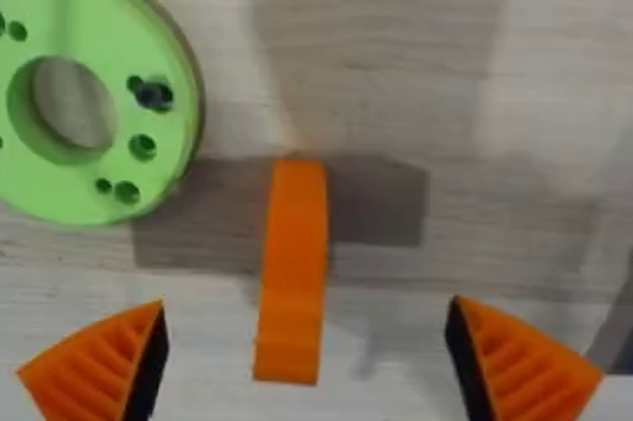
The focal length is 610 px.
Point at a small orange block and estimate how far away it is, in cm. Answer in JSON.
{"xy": [298, 231], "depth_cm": 19.4}
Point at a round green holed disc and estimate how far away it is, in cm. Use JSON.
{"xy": [82, 186], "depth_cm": 22.4}
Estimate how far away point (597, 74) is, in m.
0.220
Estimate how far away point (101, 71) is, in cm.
20.3
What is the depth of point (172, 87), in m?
0.207
